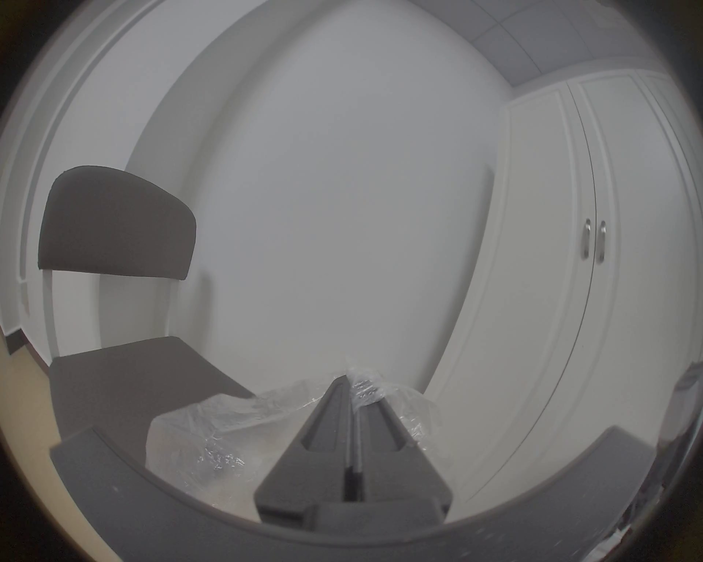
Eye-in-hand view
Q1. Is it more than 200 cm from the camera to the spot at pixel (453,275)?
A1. no

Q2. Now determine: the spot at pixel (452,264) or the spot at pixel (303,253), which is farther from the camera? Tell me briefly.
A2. The spot at pixel (452,264) is the more distant one.

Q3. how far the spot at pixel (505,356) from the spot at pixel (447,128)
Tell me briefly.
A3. Roughly 101.6 cm.

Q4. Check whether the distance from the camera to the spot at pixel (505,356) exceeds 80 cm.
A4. no

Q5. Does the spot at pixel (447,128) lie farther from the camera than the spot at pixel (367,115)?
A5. yes

